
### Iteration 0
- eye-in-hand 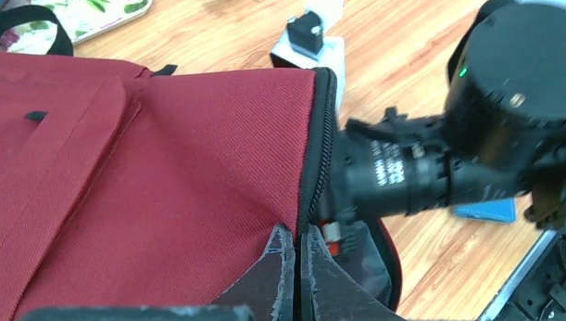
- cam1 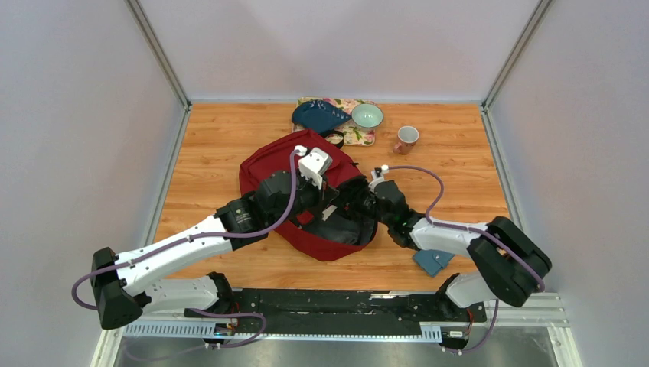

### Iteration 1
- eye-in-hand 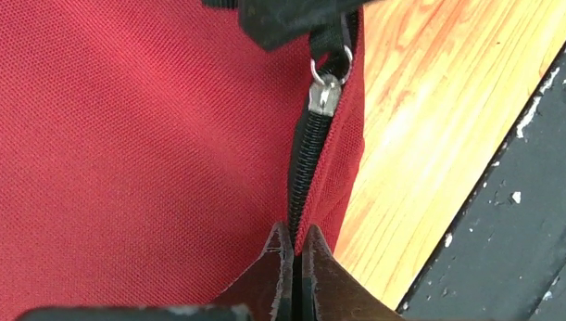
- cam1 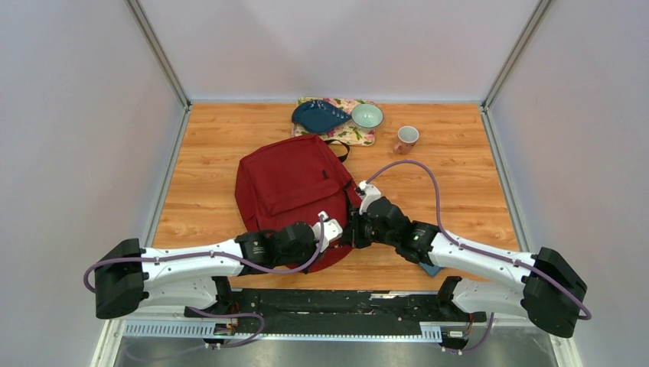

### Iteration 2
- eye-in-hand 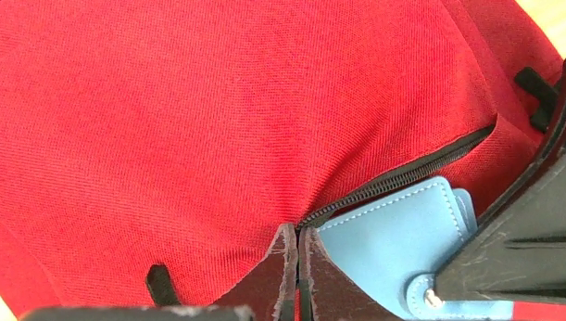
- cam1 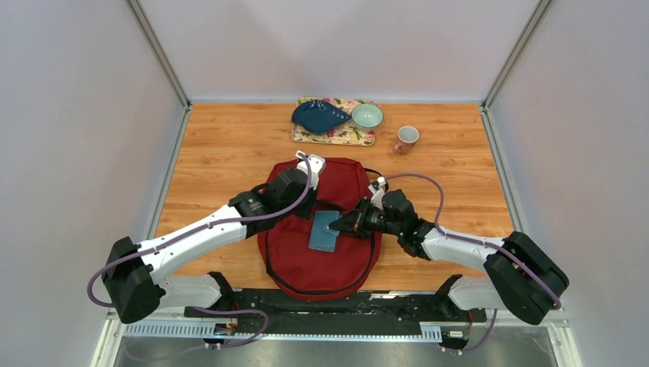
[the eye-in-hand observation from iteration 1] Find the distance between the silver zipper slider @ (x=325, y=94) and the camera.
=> approximately 13.0 cm
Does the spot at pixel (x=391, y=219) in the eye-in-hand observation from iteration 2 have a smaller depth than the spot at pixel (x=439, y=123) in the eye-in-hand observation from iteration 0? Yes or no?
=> yes
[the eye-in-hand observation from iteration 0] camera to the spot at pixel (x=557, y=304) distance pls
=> approximately 39.7 cm
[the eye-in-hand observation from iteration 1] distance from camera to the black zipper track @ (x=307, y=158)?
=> approximately 13.3 cm
